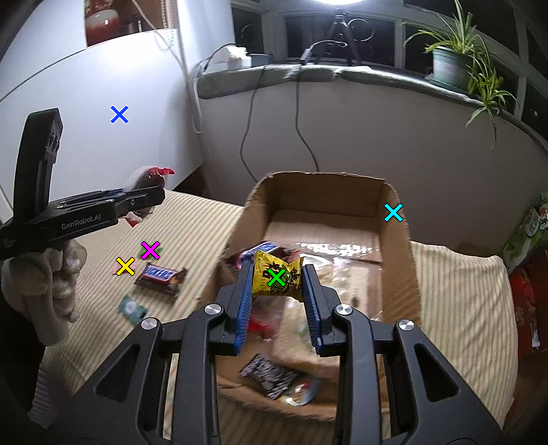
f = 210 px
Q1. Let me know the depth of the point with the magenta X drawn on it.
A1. approximately 27.4 cm

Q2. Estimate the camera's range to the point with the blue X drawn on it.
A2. approximately 38.2 cm

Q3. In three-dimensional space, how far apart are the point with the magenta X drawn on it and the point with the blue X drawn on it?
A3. approximately 38.7 cm

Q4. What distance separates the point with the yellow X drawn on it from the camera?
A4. approximately 25.6 cm

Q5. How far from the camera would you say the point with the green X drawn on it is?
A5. approximately 11.7 cm

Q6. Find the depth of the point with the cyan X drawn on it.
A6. approximately 22.2 cm

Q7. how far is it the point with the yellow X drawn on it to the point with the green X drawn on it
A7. approximately 27.1 cm

